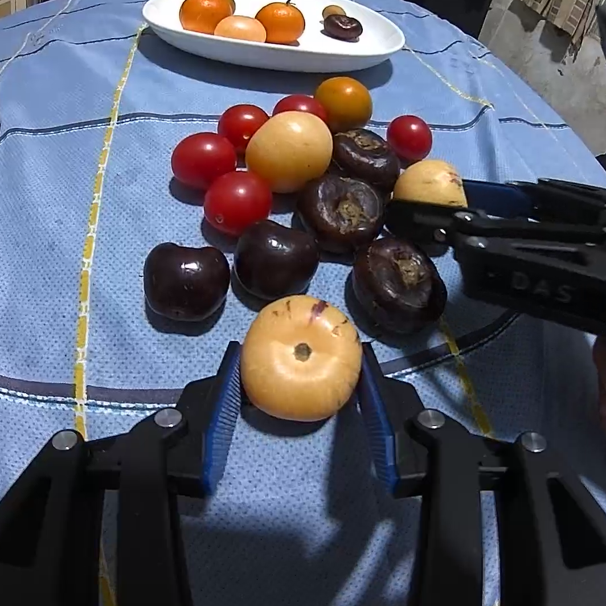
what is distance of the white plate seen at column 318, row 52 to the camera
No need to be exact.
8 inches
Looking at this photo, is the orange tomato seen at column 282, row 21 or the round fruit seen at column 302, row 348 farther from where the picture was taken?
the orange tomato
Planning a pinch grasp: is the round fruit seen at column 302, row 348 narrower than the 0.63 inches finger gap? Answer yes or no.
no
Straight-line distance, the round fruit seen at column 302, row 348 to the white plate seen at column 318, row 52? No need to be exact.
8 inches
